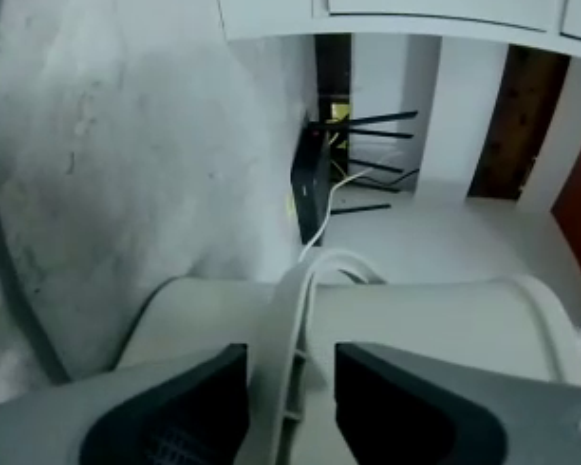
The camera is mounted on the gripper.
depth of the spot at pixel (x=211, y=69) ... 208 mm
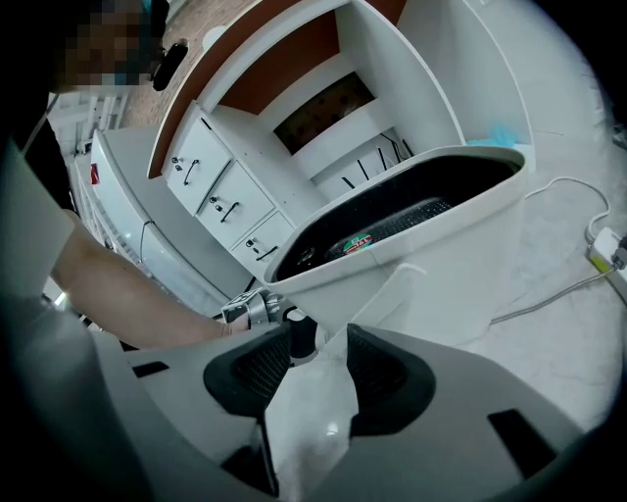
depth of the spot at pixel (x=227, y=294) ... 803 mm
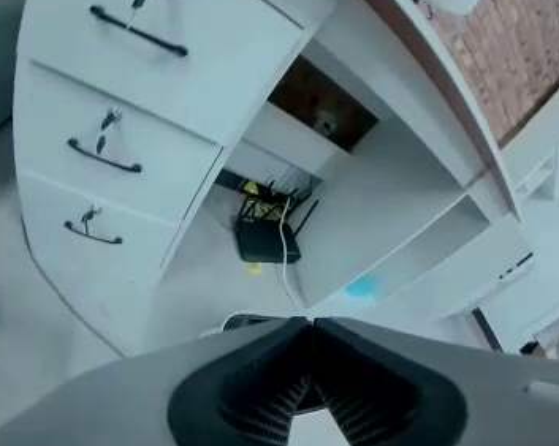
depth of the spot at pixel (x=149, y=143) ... 306 mm
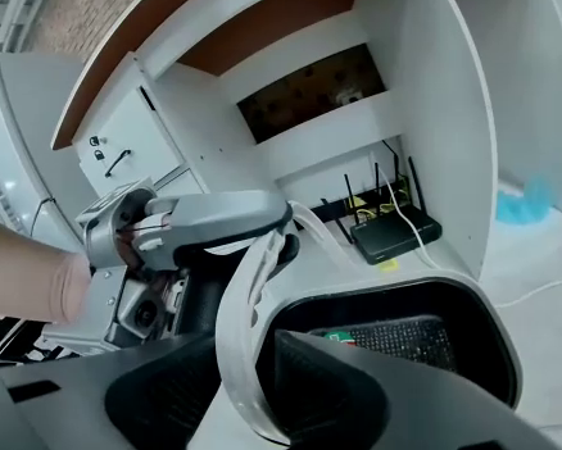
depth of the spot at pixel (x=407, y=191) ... 740 mm
